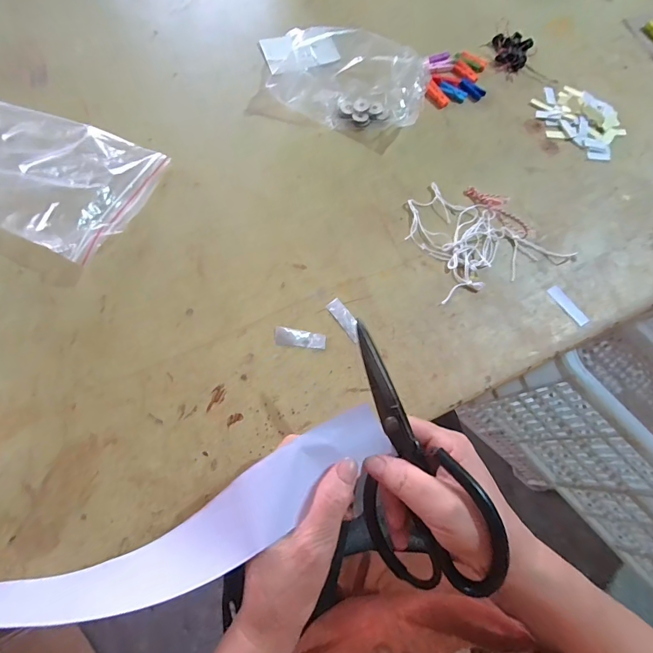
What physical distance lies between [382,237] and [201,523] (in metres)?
0.31

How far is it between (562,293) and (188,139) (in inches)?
17.07

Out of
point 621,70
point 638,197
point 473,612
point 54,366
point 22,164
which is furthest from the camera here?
point 621,70

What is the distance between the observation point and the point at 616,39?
0.53 m

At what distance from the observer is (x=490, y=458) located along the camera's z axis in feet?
3.53

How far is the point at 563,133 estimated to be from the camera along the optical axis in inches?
18.60

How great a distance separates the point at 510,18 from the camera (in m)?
0.53

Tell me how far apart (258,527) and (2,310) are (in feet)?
1.03

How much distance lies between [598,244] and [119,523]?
531 millimetres

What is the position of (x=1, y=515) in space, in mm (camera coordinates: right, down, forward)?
(-257, 150, 300)

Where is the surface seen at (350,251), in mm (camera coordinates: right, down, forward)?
(24, -76, 398)

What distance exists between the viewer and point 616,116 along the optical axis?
18.88 inches

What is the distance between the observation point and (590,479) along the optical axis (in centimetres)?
60.5

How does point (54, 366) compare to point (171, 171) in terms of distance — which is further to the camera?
point (171, 171)

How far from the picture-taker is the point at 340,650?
10.96 inches

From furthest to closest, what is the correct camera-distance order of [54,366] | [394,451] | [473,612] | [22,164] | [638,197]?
[638,197] → [22,164] → [54,366] → [473,612] → [394,451]

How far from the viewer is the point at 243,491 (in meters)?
0.26

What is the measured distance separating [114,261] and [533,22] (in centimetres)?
60.9

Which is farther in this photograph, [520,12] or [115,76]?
[520,12]

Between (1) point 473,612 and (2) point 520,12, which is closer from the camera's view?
(1) point 473,612

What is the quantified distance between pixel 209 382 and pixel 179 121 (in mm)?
304

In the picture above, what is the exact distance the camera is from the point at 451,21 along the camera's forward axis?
514 millimetres

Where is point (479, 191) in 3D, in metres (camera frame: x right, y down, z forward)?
(0.168, -0.149, 0.431)
